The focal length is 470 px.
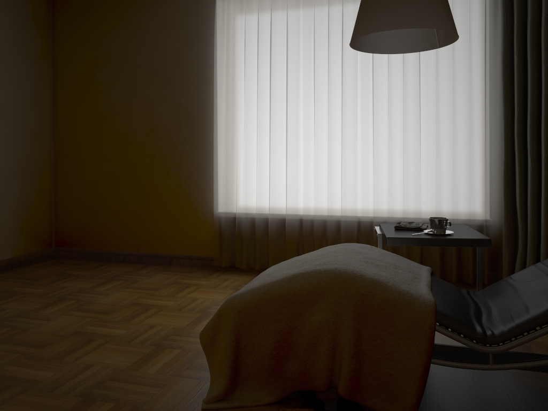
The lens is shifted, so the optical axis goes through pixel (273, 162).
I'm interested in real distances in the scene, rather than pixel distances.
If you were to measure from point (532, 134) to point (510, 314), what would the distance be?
1.63 meters

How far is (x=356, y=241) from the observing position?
352cm

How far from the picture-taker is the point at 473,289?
3.26 m

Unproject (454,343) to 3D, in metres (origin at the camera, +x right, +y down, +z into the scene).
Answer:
(0.89, 0.89, 2.33)

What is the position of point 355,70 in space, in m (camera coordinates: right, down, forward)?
(0.60, -0.68, 3.50)

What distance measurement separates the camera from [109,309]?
2903mm

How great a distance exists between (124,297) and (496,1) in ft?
10.5

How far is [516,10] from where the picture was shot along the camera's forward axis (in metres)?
3.01

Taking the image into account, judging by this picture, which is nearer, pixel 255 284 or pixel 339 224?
pixel 255 284

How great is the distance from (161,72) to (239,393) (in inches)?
116

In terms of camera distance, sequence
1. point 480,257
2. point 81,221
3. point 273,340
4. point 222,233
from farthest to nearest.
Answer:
point 81,221
point 222,233
point 480,257
point 273,340

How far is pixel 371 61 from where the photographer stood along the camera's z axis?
11.5 feet

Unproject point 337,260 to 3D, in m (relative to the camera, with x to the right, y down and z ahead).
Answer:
(0.25, 0.38, 1.86)

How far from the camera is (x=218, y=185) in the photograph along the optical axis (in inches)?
152

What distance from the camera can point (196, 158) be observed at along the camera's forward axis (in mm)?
4001

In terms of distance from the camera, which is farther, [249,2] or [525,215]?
[249,2]

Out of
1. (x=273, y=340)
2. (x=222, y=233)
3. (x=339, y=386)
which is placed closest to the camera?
(x=339, y=386)

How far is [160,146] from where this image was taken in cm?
410

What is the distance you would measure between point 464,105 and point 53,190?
12.0ft

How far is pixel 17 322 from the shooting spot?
8.75ft

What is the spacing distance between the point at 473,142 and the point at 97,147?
3.16 metres

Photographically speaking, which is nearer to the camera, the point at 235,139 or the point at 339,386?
the point at 339,386

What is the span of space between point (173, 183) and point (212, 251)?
676mm
